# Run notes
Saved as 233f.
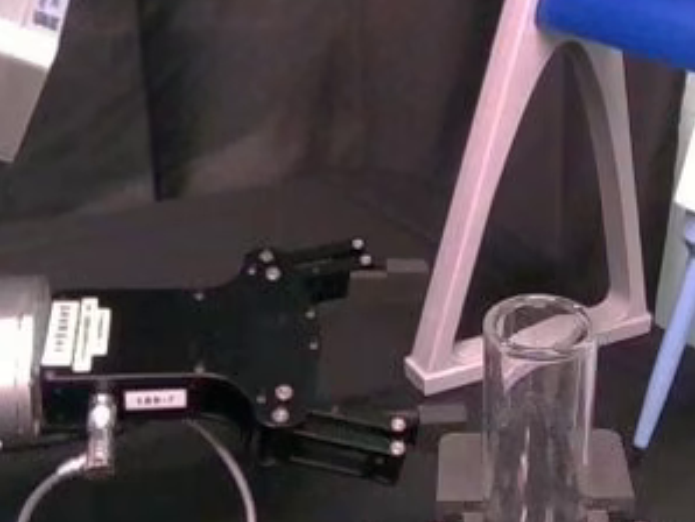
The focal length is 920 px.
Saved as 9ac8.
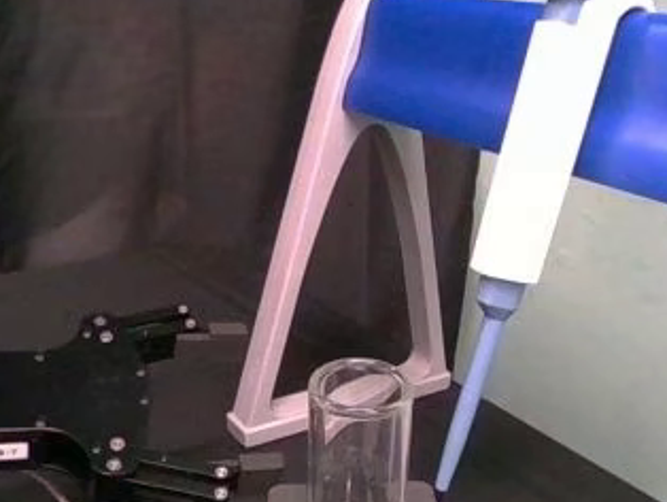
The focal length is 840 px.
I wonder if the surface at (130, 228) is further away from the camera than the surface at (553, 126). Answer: Yes
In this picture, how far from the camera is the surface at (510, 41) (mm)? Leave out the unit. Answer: 386
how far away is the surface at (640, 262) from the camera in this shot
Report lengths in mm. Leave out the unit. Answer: 826
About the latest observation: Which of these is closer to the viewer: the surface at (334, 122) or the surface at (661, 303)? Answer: surface at (334, 122)
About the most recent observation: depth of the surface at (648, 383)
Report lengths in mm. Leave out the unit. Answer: 846
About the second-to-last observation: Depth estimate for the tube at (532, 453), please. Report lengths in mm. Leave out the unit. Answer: 141
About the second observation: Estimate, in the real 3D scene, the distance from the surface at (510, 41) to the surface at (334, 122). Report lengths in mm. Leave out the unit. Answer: 130
